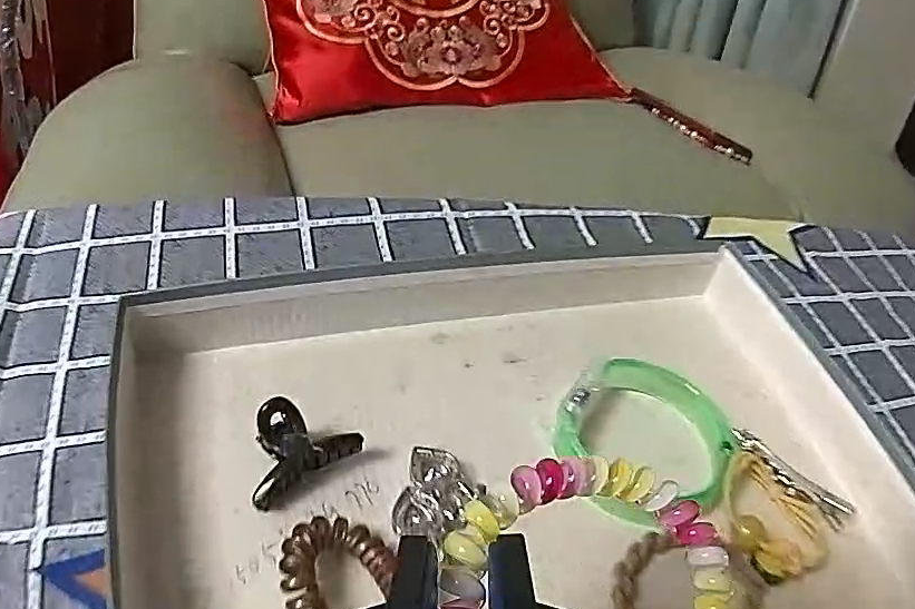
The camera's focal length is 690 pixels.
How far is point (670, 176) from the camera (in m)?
0.635
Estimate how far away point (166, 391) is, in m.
0.254
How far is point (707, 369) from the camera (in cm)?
31.4
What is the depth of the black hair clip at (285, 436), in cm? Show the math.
Actual size ~ 2.8 cm
Opposite edges: (264, 403), (309, 473)
Size in pixels = sqrt((309 - 264)**2 + (473 - 403)**2) = 83 px
Distance = focal length * actual size / size in pixels = 690 * 2.8 / 83 = 23.3 cm
